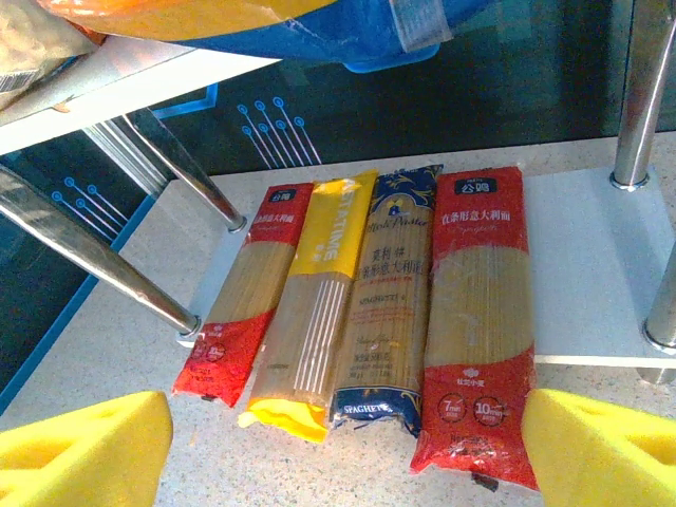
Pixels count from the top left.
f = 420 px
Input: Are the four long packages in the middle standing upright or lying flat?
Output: They are lying flat.
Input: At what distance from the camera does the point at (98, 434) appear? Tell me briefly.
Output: Estimated at 69 millimeters.
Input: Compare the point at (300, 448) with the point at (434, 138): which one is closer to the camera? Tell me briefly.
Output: The point at (300, 448), by the look of it.
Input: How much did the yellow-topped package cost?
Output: The photo doesn't show a price for it, so I can't tell.
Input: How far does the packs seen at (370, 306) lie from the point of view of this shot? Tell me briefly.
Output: I'd estimate 376 millimeters.
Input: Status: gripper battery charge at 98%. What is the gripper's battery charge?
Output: The gripper's battery charge is 98%.
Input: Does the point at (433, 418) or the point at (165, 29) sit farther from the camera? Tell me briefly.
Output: The point at (433, 418) is further away.
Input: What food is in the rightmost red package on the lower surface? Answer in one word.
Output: Spaghetti
